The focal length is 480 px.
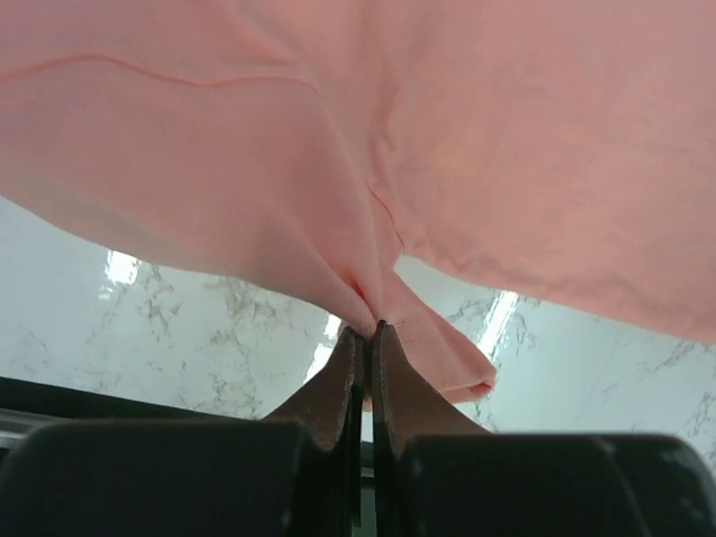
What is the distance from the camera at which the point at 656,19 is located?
10.56 inches

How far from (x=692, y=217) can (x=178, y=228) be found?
32.4 centimetres

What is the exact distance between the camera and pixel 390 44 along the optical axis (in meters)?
0.243

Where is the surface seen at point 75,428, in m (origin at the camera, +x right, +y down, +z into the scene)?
(-0.020, 0.012, 0.035)

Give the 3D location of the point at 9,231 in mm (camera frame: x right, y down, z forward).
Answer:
(-165, -18, 232)

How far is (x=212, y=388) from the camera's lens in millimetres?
278

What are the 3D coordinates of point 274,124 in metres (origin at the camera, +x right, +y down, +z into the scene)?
(-0.041, -0.071, 0.238)

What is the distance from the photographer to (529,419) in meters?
0.338

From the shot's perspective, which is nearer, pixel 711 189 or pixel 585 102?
pixel 585 102

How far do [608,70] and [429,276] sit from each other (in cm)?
15.7

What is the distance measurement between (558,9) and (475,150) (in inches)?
3.37

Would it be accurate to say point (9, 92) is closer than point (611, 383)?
Yes

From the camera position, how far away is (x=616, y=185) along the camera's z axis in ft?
0.968

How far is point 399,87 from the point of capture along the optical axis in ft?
0.820

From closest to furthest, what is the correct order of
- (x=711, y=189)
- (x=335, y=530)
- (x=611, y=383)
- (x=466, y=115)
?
(x=335, y=530) → (x=466, y=115) → (x=711, y=189) → (x=611, y=383)

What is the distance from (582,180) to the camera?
28.9 centimetres

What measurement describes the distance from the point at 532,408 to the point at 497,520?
33.8 cm

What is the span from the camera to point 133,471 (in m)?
0.032

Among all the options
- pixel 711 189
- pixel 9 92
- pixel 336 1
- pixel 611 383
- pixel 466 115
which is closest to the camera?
pixel 9 92

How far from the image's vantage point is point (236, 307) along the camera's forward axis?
0.267 m

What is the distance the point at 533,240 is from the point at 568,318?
65 millimetres

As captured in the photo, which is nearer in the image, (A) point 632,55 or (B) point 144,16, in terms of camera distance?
(B) point 144,16
